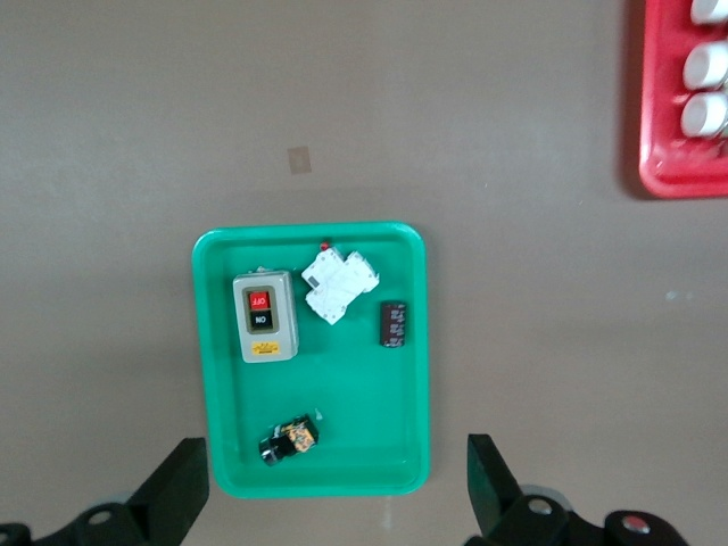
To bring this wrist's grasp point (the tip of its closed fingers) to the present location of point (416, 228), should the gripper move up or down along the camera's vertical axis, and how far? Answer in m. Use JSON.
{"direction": "up", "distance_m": 0.120}

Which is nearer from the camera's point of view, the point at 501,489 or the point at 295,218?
the point at 501,489

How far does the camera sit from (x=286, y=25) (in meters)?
0.483

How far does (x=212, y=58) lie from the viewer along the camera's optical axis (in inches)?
19.28

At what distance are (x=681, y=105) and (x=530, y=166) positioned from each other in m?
0.177

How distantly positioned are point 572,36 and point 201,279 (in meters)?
0.493

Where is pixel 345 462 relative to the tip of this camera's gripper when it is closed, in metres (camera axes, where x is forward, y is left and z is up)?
(0.396, 0.018, -0.173)

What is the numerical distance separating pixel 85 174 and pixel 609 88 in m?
0.607

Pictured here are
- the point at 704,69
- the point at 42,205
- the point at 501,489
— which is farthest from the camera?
the point at 42,205

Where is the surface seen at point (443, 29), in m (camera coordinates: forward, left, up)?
(0.480, -0.083, 0.273)

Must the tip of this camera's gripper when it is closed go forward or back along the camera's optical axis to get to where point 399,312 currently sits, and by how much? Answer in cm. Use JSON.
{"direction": "forward", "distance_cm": 33.9}

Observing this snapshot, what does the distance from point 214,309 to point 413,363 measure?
241 millimetres

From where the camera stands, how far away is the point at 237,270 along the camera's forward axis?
1.718ft

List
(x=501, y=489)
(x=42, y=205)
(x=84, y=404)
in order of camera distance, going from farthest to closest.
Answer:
(x=84, y=404)
(x=42, y=205)
(x=501, y=489)

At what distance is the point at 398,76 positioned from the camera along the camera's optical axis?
0.489 metres

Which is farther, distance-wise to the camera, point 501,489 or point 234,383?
point 234,383

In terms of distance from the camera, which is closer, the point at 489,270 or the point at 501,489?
the point at 501,489

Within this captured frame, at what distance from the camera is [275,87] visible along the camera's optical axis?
493mm

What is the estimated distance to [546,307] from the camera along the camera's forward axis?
526 millimetres

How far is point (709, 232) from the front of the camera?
1.667ft

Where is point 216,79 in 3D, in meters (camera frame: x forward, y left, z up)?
(0.493, 0.170, 0.224)

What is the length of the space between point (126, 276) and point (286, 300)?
0.209 metres

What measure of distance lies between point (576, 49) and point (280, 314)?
437 millimetres

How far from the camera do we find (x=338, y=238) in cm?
50.5

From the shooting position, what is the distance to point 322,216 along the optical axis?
0.514m

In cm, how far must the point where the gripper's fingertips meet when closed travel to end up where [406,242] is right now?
34.9

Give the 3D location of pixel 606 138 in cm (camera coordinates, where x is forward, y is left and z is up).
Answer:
(49.4, -27.0, 15.8)
